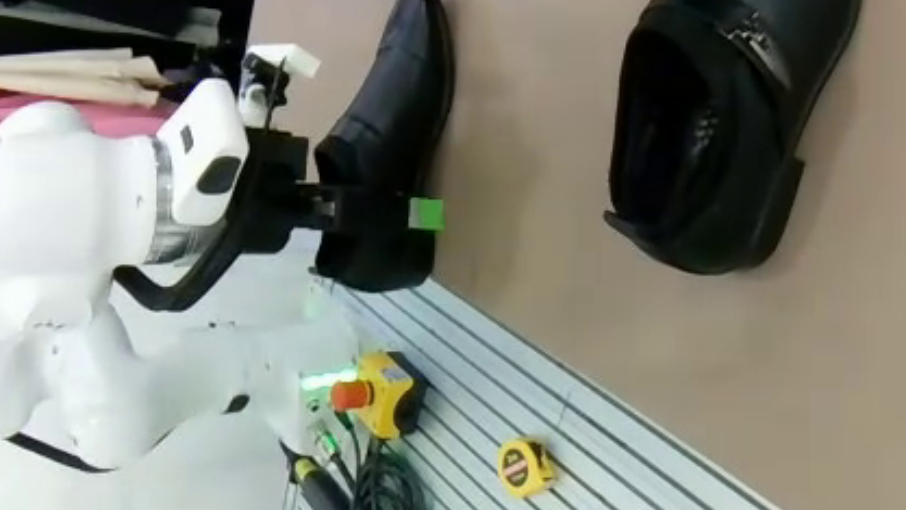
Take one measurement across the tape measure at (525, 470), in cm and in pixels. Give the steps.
Physical size ≈ 5.8 cm
Edge pixels: (513, 442), (536, 494)
Size in the image = √((536 − 513)² + (494 − 442)²) = 57 px
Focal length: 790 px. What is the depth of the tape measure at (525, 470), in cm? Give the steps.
Distance = focal length × physical size / size in the image = 790 × 5.8 / 57 = 80.4 cm
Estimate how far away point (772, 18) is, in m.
0.337
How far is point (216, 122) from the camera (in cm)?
45.2
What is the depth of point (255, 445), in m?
2.215
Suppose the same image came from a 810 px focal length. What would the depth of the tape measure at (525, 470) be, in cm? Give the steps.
Distance = focal length × physical size / size in the image = 810 × 5.8 / 57 = 82.4 cm
